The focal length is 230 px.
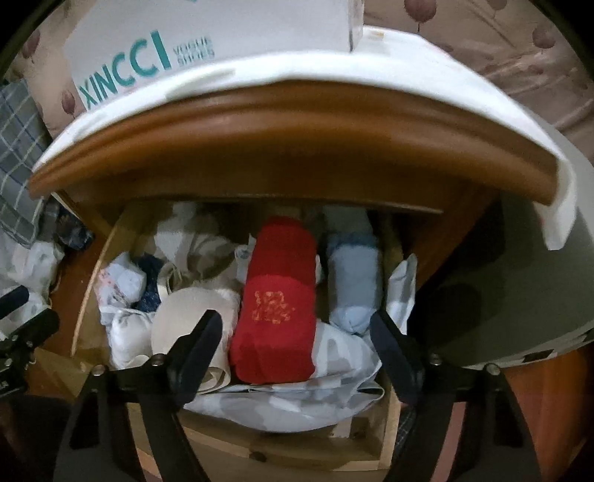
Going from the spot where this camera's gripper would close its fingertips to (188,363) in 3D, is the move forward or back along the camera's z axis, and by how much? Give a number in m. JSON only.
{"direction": "back", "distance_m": 0.056}

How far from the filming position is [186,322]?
17.7 cm

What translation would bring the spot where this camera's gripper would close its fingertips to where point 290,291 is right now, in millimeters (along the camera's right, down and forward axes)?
(-5, -9, 30)

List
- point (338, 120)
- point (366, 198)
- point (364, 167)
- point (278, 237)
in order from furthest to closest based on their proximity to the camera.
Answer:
point (278, 237)
point (366, 198)
point (364, 167)
point (338, 120)

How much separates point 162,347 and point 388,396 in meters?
0.196

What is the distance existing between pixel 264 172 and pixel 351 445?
0.239 meters

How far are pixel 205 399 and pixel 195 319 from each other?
70 mm

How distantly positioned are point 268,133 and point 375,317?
9.5 centimetres

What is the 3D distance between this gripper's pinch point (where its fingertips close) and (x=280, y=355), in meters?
0.037

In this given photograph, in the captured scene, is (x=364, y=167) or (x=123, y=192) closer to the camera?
(x=364, y=167)

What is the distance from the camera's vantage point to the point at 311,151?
0.252ft

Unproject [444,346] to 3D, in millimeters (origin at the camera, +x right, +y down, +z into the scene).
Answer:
(242, 154, 292)

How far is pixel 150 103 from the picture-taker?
0.070m

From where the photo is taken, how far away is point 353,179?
4.92 inches

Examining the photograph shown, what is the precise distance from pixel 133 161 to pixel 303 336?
0.485 feet

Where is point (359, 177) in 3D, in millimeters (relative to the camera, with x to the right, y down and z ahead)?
(36, -43, 122)

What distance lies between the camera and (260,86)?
6.3 cm

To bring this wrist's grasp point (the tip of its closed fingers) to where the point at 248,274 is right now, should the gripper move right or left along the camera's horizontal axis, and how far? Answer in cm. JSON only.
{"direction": "left", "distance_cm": 3.8}

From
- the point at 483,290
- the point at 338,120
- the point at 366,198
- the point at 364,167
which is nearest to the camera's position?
the point at 338,120

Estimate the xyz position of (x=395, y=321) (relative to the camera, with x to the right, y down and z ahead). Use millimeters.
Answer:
(81, 56, 168)

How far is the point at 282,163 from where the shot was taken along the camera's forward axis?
123mm

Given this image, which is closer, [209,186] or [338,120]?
[338,120]

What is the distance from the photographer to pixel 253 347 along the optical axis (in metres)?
0.143

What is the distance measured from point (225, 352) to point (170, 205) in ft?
0.933

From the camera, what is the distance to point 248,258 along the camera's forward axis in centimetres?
22.7

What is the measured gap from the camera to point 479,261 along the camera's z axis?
235mm

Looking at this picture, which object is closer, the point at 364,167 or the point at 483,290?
the point at 364,167
